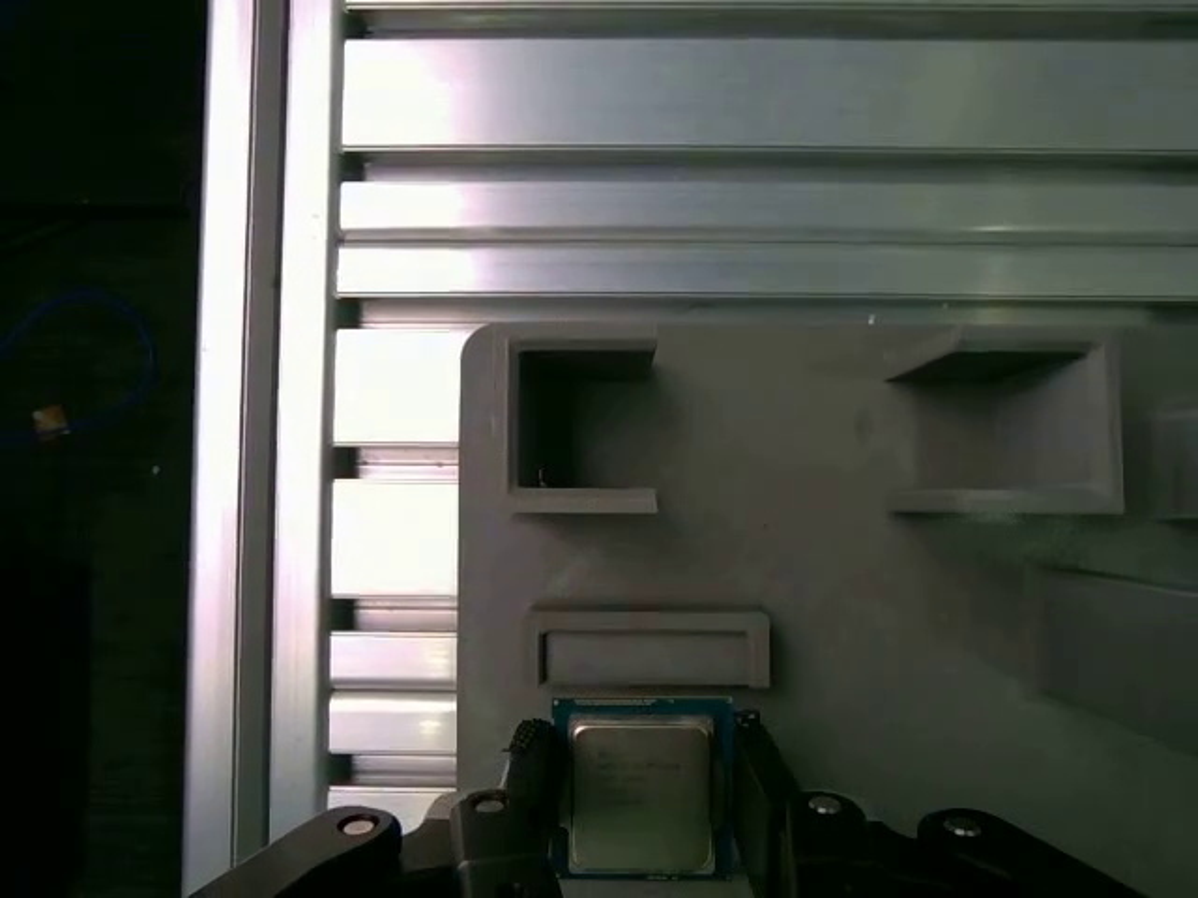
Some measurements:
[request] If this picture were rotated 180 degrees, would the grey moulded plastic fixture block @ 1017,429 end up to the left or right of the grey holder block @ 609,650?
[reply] left
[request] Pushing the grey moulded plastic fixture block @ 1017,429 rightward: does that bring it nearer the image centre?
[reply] no
